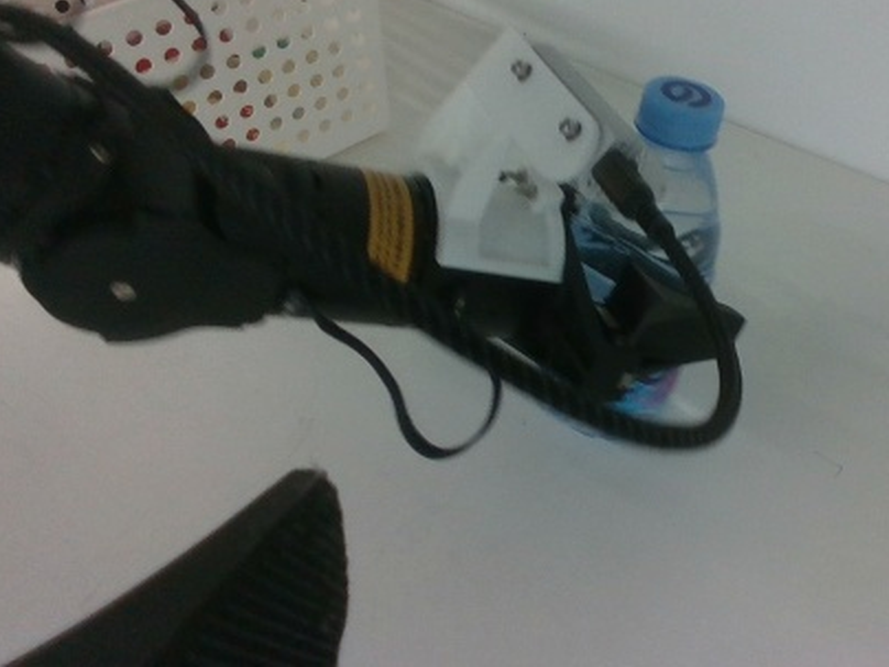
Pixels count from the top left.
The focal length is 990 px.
1. What's the forward offset of the bottle from the fingertips along the tool axis?
Approx. 23.7cm
2. How much up-down offset separates the bottle from the TCP's approach line in the tool frame?
0.7cm up
